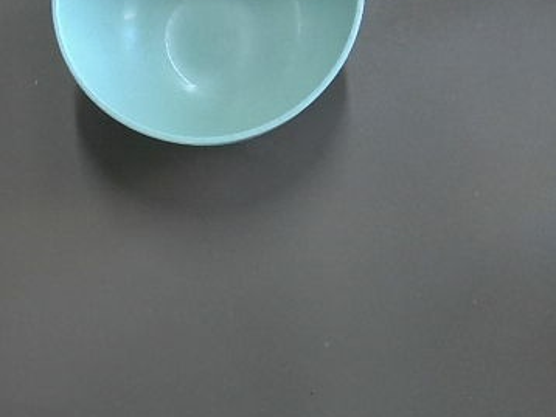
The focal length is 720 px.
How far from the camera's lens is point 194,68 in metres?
0.354

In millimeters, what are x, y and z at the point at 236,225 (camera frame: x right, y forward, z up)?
(-20, 351, -8)

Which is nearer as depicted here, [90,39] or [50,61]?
[90,39]

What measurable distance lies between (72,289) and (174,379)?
0.222 ft

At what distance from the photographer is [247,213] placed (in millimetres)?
352

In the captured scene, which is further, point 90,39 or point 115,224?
point 115,224

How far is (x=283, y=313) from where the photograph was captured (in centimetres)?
34.5

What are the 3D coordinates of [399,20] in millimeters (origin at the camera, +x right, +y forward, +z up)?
(60, 362, 93)

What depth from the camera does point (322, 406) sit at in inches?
13.33

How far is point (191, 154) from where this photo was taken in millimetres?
357

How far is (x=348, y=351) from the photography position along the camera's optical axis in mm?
342

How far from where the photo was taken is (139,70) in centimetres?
34.4

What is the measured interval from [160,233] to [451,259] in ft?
0.460

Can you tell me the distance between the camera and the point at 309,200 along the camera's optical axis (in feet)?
1.154

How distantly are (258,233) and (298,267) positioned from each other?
0.084 ft

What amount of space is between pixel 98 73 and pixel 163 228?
8.2 centimetres

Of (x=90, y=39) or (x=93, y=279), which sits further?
(x=93, y=279)

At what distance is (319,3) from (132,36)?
3.59 inches

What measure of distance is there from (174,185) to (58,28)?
0.093 m

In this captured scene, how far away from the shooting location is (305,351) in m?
0.342

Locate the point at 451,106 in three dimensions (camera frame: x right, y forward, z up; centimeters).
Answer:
(8.3, 35.6, 5.0)
